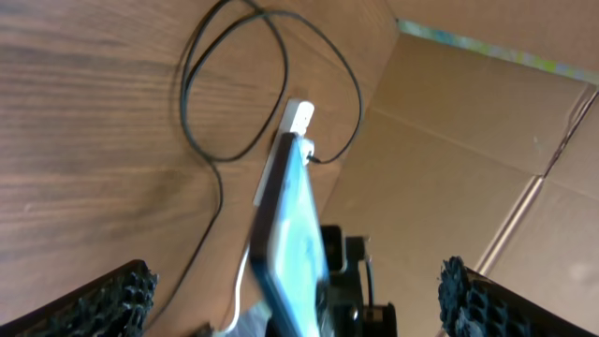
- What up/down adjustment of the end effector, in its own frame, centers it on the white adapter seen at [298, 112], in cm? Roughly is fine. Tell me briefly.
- The gripper should go 7 centimetres down.
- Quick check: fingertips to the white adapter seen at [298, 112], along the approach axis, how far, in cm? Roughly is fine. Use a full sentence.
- Moving straight along its axis, the tool tip reaches the level of the white adapter seen at [298, 112] after 42 centimetres.
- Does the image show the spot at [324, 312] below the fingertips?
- Yes.
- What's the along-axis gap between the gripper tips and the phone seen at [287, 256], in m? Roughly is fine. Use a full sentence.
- The remaining forward travel before the fingers are even with the phone seen at [287, 256] is 0.02 metres.
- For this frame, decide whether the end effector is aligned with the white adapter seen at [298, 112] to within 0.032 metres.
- no
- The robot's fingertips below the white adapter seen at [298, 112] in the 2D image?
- Yes.
